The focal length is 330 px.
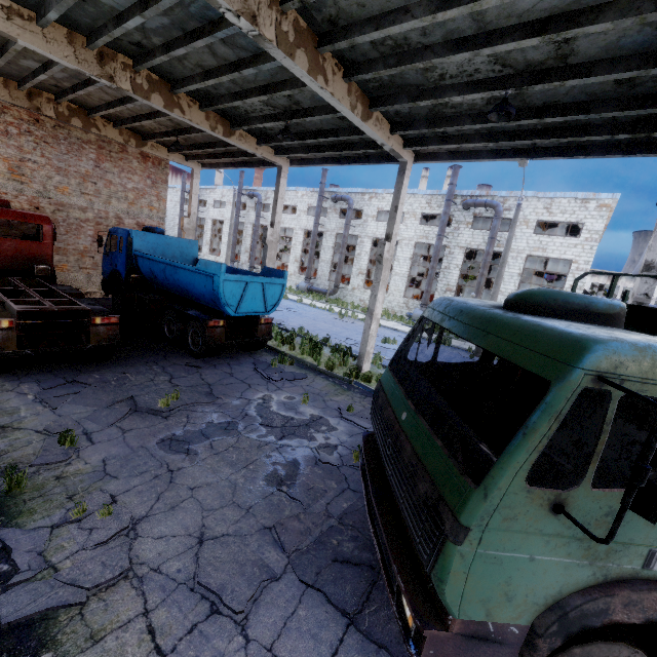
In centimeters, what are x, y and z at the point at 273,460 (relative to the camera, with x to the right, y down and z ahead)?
(-106, 254, 632)

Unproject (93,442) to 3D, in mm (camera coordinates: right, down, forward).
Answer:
(-4217, 2058, 5906)

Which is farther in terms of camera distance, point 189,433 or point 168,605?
point 189,433

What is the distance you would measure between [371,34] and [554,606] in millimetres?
8567

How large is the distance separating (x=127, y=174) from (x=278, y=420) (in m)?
16.1

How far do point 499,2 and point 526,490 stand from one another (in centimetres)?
682

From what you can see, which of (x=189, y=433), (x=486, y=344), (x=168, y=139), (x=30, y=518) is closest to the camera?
(x=486, y=344)

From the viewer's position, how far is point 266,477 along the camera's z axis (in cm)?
580

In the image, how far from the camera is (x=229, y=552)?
423cm

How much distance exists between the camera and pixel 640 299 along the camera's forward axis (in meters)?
7.65

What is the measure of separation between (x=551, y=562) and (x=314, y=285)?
116 feet

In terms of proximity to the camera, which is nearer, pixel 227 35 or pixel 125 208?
pixel 227 35

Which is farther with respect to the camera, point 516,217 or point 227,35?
point 516,217

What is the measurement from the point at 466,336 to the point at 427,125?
27.0 ft

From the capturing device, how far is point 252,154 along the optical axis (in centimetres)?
1477

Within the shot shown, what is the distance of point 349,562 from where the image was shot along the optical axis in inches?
172

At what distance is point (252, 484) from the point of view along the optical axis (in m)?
5.58

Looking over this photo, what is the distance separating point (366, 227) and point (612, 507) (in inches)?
1275

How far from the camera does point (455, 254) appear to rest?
27.8 meters

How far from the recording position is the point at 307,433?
7488 millimetres

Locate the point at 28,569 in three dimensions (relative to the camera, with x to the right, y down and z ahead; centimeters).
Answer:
(-331, 266, 362)

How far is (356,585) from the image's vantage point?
4.04 metres

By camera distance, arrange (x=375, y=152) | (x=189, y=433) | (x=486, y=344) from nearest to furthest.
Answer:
(x=486, y=344) < (x=189, y=433) < (x=375, y=152)
